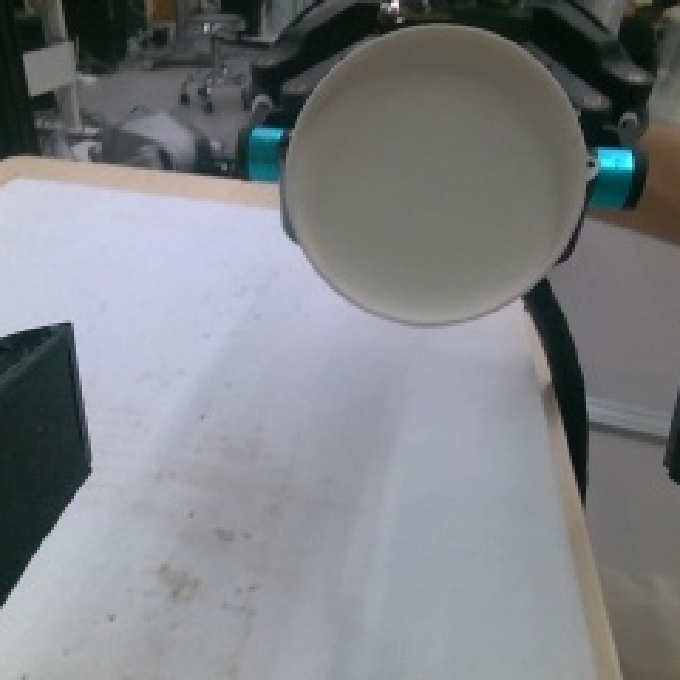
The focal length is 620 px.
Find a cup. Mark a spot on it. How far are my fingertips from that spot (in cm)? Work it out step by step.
Where the fingertips would meet: at (372, 380), depth ≈ 11.4 cm
Cup: at (434, 171), depth ≈ 10.9 cm
Forward = object depth − fingertip depth = 10.9 − 11.4 = -0.5 cm
Right of the fingertips ≈ 1.1 cm
Down from the fingertips ≈ -3.7 cm
Total distance = √(forward² + right² + down²) = √((-0.5)² + 1.1² + (-3.7)²) = 3.9 cm
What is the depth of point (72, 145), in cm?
233.6
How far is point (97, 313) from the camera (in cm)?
43.2
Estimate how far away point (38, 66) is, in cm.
222.1
